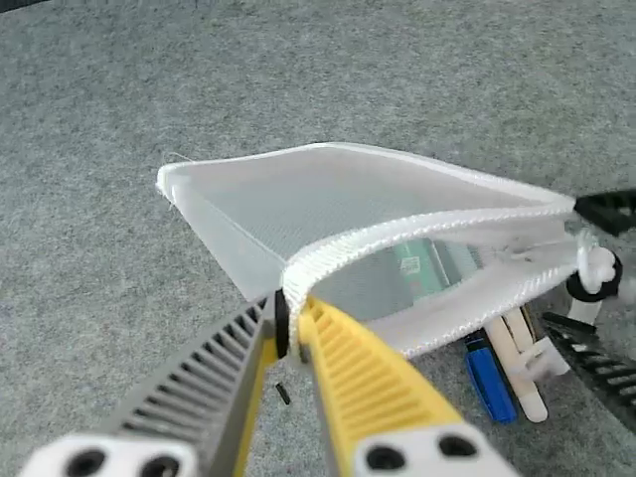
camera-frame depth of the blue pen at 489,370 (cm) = 25
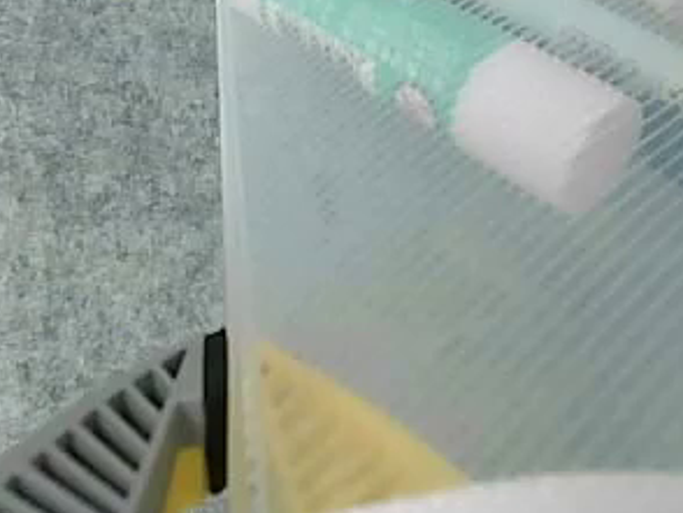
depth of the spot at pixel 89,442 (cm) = 11
